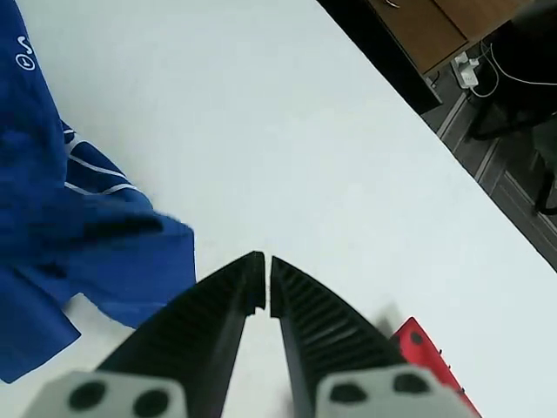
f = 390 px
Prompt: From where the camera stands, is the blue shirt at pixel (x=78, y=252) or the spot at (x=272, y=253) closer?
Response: The blue shirt at pixel (x=78, y=252)

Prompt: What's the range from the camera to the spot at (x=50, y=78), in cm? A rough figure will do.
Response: 30 cm

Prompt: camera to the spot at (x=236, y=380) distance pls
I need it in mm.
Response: 293 mm

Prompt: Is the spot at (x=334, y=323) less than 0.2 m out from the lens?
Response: Yes

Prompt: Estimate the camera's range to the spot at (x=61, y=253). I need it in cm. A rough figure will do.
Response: 25 cm

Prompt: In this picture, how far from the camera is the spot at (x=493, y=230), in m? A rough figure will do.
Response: 0.45 m

